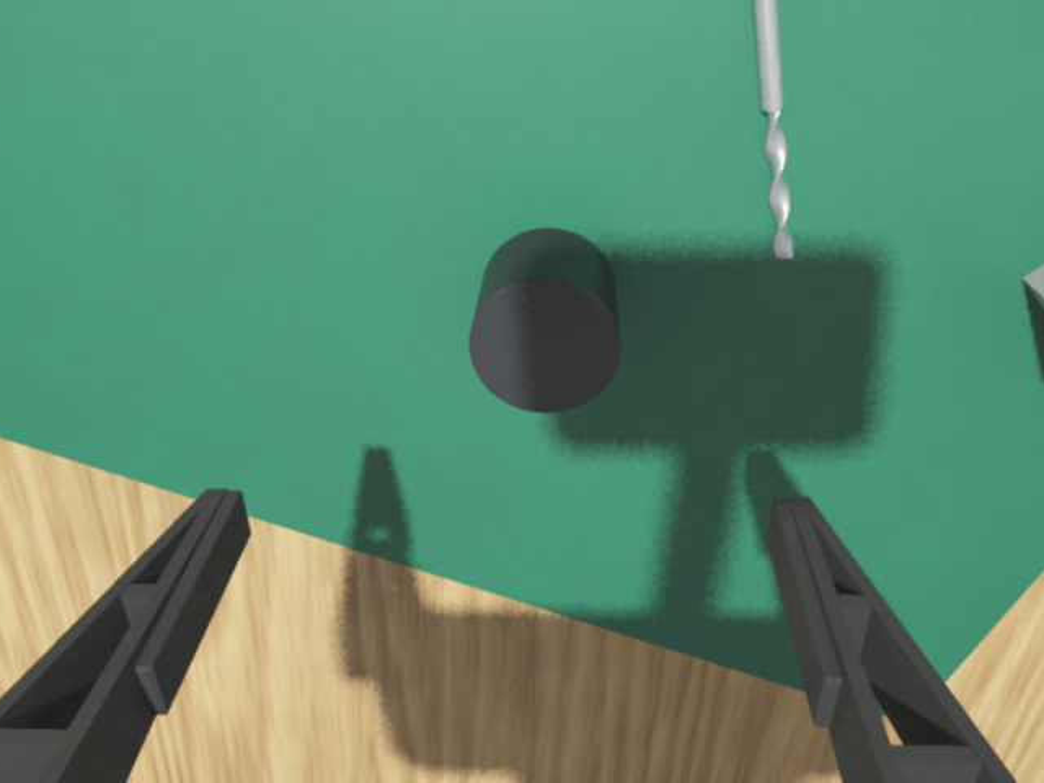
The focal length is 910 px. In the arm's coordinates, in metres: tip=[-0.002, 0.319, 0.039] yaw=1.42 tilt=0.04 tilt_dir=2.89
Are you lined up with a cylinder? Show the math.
Cylinder: at (547, 322)
Going straight down, the gripper lands at: (521, 381)
Error right in the image ≈ 0.005 m
Error up in the image ≈ 0.013 m
Image right, in the arm's axes = (cos(yaw), sin(yaw)) = (cos(1.42), sin(1.42)) = (0.150, 0.989)
Image up, in the arm's axes = (-sin(yaw), cos(yaw)) = (-0.989, 0.150)
Move = error right * image right + error up * image up = 0.005 * (0.150, 0.989) + 0.013 * (-0.989, 0.150) = (-0.012, 0.007) m
Goal = tip + move = (-0.002, 0.319) + (-0.012, 0.007) = (-0.014, 0.326) m
Length of the move = sqrt((-0.012)^2 + 0.007^2) = 0.014 m
Lined up (within 0.02 m)? 0.014 < 0.02, so yes
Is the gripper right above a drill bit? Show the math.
Drill bit: at (772, 110)
Going straight down, the gripper lands at: (521, 381)
Error right in the image ≈ 0.047 m
Error up in the image ≈ 0.046 m
Image right, in the arm's axes = (cos(yaw), sin(yaw)) = (cos(1.42), sin(1.42)) = (0.150, 0.989)
Image up, in the arm's axes = (-sin(yaw), cos(yaw)) = (-0.989, 0.150)
Move = error right * image right + error up * image up = 0.047 * (0.150, 0.989) + 0.046 * (-0.989, 0.150) = (-0.038, 0.053) m
Goal = tip + move = (-0.002, 0.319) + (-0.038, 0.053) = (-0.040, 0.372) m
Length of the move = sqrt((-0.038)^2 + 0.053^2) = 0.065 m
Lined up (within 0.02 m)? 0.065 >= 0.02, so no
